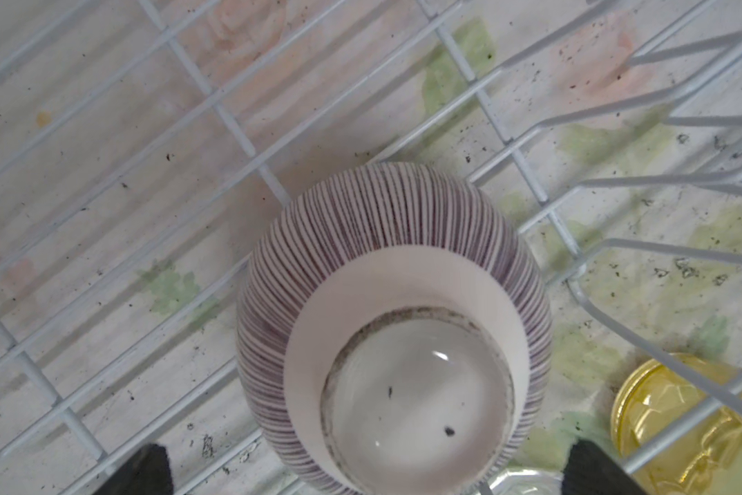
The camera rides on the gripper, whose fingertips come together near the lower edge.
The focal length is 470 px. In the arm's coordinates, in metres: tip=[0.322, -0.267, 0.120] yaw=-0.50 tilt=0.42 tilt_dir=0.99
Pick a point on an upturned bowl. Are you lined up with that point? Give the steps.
Upturned bowl: at (394, 325)
Spot straight below the gripper: (362, 418)
Error right in the picture ≈ 0.008 m
Error up in the picture ≈ 0.024 m
Picture right, in the arm's axes = (cos(yaw), sin(yaw)) = (cos(-0.50), sin(-0.50)) = (0.878, -0.479)
Picture up, in the arm's axes = (-sin(yaw), cos(yaw)) = (0.479, 0.878)
Move = error right × picture right + error up × picture up = 0.008 × (0.878, -0.479) + 0.024 × (0.479, 0.878) = (0.019, 0.017) m
Goal = tip + move = (0.322, -0.267) + (0.019, 0.017) = (0.341, -0.250) m
Distance to move = √(0.019² + 0.017²) = 0.025 m
Lined up (within 0.02 m)? 0.025 ≥ 0.02, so no
